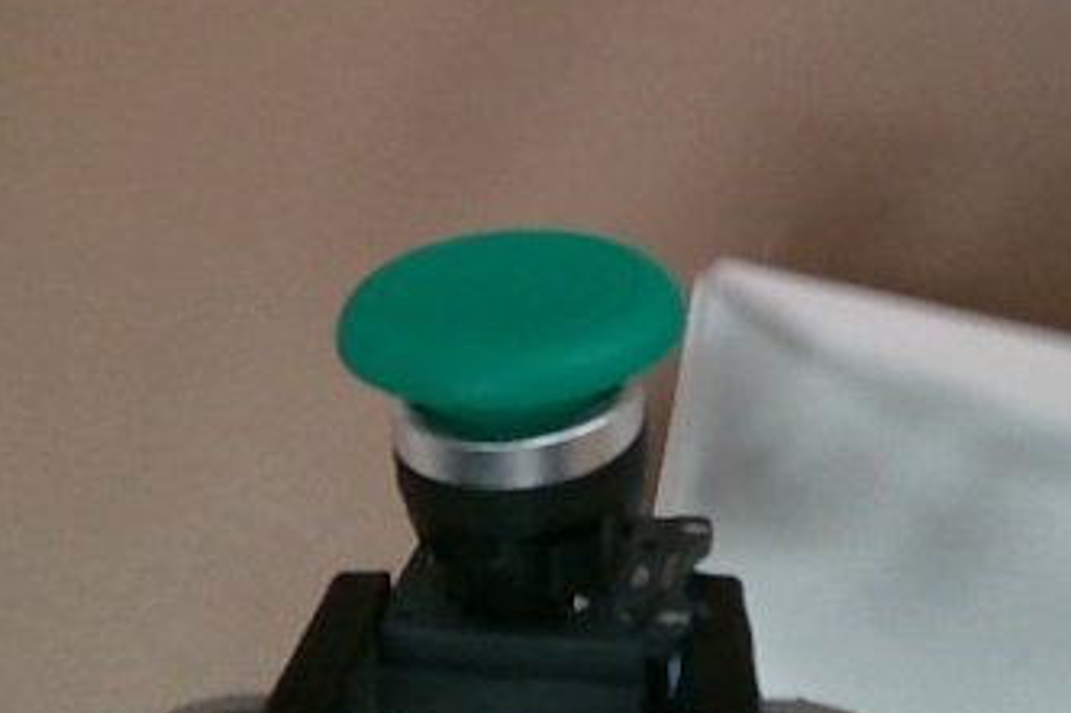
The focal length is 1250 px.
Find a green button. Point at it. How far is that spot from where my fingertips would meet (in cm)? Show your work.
Where the fingertips would meet: pixel (542, 653), depth: about 16.4 cm
Green button: pixel (504, 330), depth: about 13.8 cm
Forward = object depth - fingertip depth = 13.8 - 16.4 = -2.6 cm
Right of the fingertips: about -0.2 cm
Down from the fingertips: about -4.5 cm
Total distance = sqrt(forward^2 + right^2 + down^2) = sqrt((-2.6)^2 + (-0.2)^2 + (-4.5)^2) = 5.2 cm
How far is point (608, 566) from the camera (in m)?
0.144
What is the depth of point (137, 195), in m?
0.370
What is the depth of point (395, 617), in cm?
14.1
